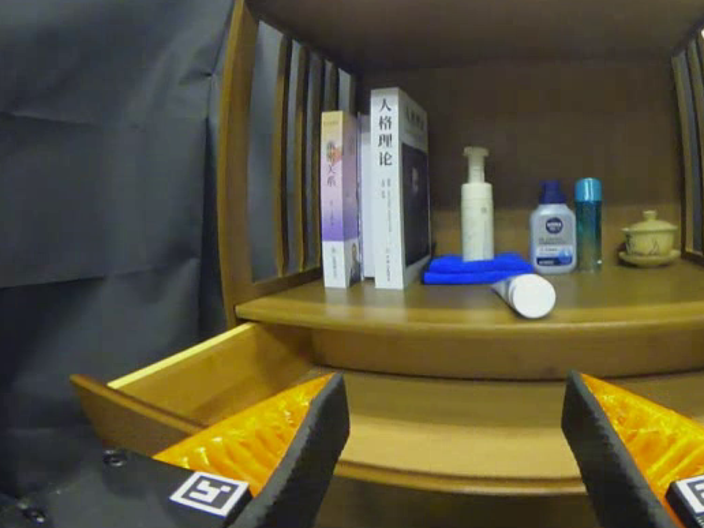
How far back from the lens is the drawer located at (x=506, y=441)? Answer in a sentence.
It's 13.3 inches away.
how far away is the point at (x=246, y=273) from the camera in this shot
Tell me briefly.
18.8 inches.
Distance of the tube located at (x=524, y=295) from the lens? Answer in a sentence.
I'd say 13.6 inches.
Please determine whether the point at (x=251, y=310) is closer to the camera than the point at (x=412, y=261). Answer yes or no.
yes
depth check: the countertop located at (x=643, y=296) beyond the point at (x=600, y=426)? Answer yes or no.
yes
Tell me the distance from the viewpoint to the point at (x=662, y=246). Tell me briefly.
19.1 inches.
Compared with the point at (x=231, y=71), is the point at (x=382, y=489) closer to the camera? Answer yes or no.
yes
Taking depth into account, what's the distance between the tube located at (x=524, y=295) and the drawer located at (x=506, y=441)? Tell me briefly.
Around 5.8 inches, point to point.
